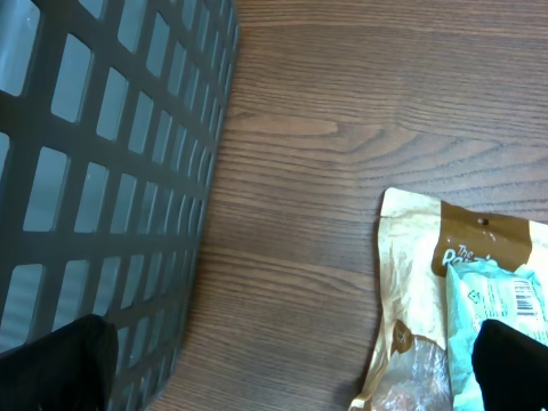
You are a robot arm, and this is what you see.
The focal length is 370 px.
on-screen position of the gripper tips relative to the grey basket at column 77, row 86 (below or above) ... below
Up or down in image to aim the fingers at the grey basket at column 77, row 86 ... up
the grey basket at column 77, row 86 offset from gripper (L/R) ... 6.8 centimeters to the left
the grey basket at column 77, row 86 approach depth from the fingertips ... 5.5 centimeters
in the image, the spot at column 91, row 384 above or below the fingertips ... below
